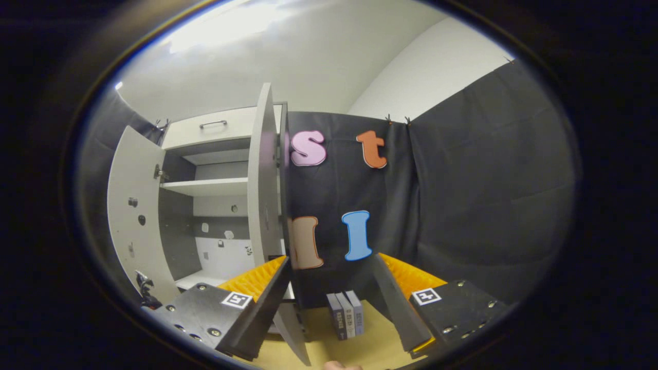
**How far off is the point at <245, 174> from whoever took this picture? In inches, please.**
28.6 inches.

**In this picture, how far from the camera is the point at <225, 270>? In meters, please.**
It's roughly 0.619 meters from the lens.

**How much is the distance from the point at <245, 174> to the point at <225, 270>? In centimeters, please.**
My estimate is 57.9 centimeters.

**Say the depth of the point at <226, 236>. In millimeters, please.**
667 millimeters from the camera.

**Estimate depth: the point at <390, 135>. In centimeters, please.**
The depth is 100.4 centimeters.

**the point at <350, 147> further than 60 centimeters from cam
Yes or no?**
Yes

